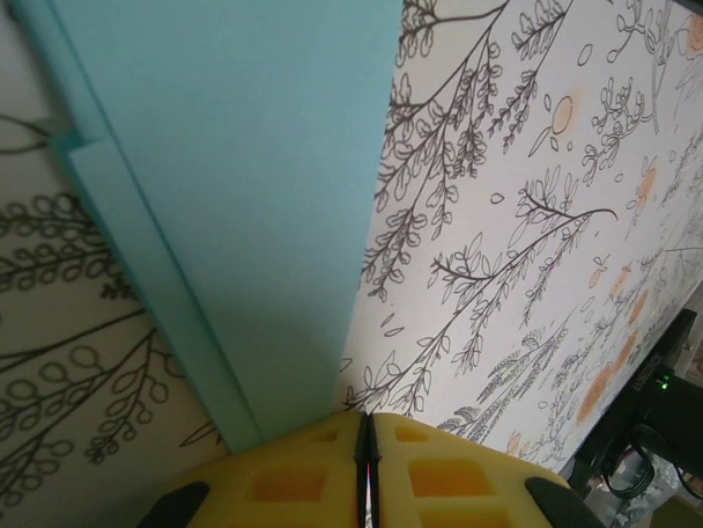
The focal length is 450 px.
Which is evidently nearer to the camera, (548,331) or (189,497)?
(189,497)

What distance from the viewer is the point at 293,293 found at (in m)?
0.067

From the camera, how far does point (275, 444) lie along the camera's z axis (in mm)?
75

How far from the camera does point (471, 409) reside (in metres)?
0.136

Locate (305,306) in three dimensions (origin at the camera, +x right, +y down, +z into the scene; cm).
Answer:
(-0.7, 0.7, 7.0)

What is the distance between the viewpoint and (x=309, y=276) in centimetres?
6.8

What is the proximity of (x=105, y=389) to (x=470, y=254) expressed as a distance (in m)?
0.075

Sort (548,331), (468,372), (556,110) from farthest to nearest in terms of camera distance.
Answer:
(548,331)
(468,372)
(556,110)

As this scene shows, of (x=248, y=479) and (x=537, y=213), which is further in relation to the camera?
(x=537, y=213)

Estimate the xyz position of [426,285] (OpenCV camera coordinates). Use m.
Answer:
(0.015, 0.004, 0.093)

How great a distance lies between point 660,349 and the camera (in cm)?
35.7

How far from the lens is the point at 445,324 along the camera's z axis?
0.105 meters

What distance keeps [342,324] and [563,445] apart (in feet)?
0.763

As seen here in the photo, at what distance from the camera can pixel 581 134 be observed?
0.383 ft

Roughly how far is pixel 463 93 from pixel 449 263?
0.035m

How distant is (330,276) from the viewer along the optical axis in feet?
0.234

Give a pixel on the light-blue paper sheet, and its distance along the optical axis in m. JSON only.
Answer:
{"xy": [238, 185], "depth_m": 0.054}

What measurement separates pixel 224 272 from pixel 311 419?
3.8 centimetres
